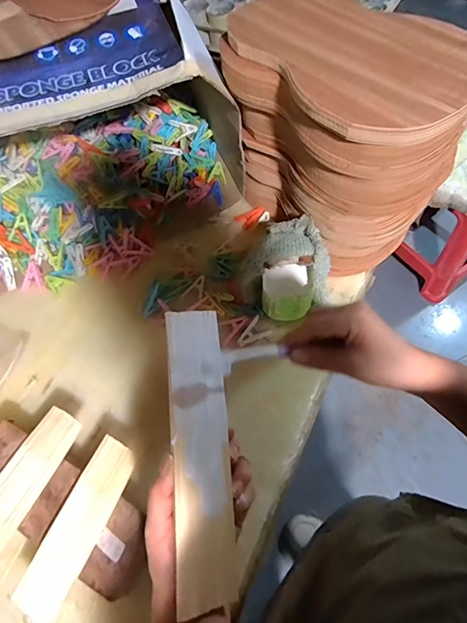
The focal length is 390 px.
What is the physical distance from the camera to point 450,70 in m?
0.42

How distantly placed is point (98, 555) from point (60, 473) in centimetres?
10.2

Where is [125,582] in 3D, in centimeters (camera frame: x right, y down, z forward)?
(-11.7, 29.3, 47.1)

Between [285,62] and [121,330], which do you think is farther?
[121,330]

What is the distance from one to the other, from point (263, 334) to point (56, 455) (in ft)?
1.04

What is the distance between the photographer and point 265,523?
53.2 cm

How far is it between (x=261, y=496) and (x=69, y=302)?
435mm

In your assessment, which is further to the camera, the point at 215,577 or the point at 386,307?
the point at 386,307

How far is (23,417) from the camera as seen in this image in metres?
0.61

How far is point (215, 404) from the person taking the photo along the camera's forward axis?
378 mm

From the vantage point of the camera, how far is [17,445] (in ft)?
1.76

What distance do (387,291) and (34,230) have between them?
1.27m

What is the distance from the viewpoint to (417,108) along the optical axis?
15.26 inches

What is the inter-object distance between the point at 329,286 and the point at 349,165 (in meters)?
0.26

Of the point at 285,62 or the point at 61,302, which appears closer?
the point at 285,62

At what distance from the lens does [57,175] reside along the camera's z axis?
0.70 meters

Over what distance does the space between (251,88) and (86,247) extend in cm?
40.2

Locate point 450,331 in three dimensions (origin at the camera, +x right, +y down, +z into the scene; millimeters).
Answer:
(823, 70, 1462)

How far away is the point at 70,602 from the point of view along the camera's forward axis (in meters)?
0.51

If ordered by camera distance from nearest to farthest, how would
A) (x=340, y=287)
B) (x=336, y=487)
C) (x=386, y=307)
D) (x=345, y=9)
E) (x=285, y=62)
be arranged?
(x=285, y=62)
(x=345, y=9)
(x=340, y=287)
(x=336, y=487)
(x=386, y=307)

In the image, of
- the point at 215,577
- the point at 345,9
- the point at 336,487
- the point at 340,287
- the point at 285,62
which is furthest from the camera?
the point at 336,487

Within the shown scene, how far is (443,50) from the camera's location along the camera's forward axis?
1.418 ft

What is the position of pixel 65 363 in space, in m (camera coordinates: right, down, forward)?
(-0.264, 0.078, 0.648)
